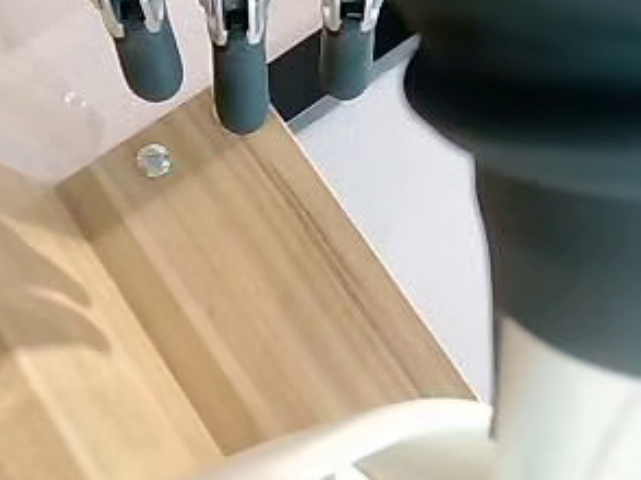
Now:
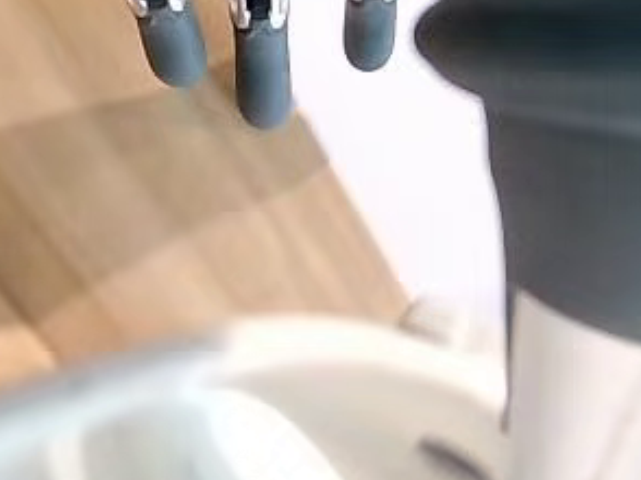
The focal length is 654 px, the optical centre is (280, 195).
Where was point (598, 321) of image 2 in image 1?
on the gripper
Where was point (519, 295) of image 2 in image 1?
on the gripper
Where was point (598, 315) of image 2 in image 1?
on the gripper
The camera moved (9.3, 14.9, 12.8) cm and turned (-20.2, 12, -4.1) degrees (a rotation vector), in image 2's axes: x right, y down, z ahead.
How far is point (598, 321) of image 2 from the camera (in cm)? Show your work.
Match in image 1: it moves with the camera, so can't triangulate
Depth ≈ 6.4 cm
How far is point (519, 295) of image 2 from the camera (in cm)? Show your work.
Match in image 1: it moves with the camera, so can't triangulate
Depth ≈ 7.2 cm
